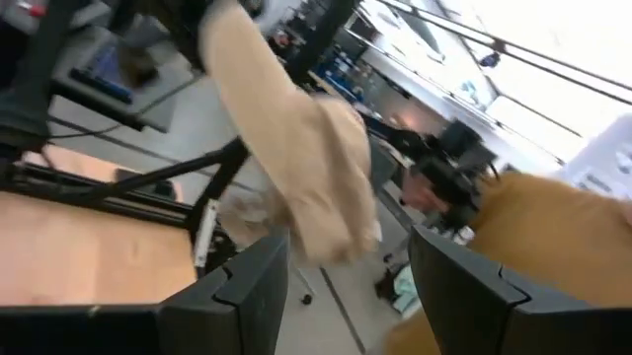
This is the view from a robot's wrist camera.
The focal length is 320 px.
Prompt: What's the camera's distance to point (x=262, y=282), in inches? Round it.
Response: Approximately 3 in.

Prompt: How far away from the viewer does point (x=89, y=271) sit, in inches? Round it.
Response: Roughly 21 in from the viewpoint.

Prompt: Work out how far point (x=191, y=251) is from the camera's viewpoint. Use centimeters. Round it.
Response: Looks like 73 cm.

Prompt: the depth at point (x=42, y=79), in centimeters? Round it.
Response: 51 cm from the camera.

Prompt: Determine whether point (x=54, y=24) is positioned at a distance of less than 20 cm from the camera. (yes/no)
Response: no

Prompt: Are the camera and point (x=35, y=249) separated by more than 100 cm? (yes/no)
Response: no

